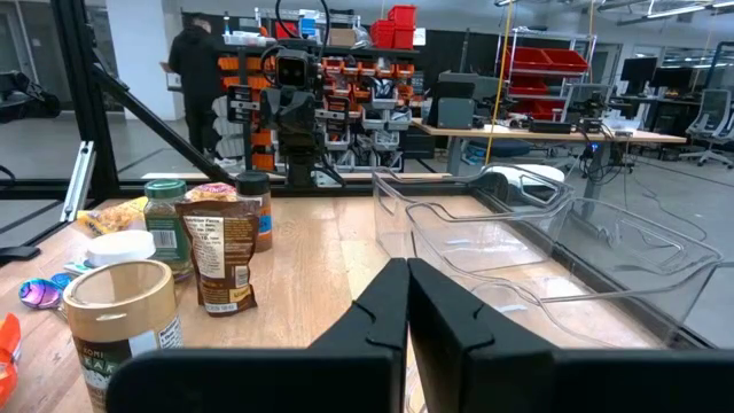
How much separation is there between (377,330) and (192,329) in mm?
357

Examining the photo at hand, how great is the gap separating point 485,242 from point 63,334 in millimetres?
469

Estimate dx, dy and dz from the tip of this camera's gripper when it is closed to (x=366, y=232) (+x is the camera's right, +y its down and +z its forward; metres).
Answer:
(-0.014, 0.020, 0.487)

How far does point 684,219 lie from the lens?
290.4 centimetres

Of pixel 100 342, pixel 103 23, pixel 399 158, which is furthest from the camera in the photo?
pixel 103 23

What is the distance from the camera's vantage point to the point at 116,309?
0.695ft

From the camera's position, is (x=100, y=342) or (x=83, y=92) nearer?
(x=100, y=342)

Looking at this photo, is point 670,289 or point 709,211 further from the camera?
point 709,211

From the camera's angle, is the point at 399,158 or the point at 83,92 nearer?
the point at 83,92

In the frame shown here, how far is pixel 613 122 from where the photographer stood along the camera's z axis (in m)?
2.814

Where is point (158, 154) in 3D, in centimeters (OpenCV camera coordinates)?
(-202.1, -52.1, 354.8)

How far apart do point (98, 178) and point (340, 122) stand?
1711mm

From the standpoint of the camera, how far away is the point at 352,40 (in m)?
2.174

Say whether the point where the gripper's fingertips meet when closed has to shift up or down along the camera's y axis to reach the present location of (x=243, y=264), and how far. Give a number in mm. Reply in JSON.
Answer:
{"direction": "down", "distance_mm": 38}

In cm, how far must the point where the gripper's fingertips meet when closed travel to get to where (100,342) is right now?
20.7

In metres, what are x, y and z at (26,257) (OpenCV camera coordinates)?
(-0.436, 0.063, 0.468)

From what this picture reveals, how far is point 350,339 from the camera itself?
6.0cm

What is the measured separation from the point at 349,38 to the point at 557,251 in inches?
78.49

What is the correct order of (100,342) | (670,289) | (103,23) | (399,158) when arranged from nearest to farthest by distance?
(100,342), (670,289), (399,158), (103,23)

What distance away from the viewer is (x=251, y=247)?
0.369 m

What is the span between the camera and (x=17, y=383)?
29.1cm

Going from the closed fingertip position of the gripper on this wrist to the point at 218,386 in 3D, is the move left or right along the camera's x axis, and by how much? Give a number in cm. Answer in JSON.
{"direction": "left", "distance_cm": 2.5}

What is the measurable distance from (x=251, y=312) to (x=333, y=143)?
192.5 cm

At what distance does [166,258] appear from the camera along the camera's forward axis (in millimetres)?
425

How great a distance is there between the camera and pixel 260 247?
0.522 meters

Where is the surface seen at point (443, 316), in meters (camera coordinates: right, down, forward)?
(0.014, 0.020, 0.070)

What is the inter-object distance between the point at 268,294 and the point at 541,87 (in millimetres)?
3832
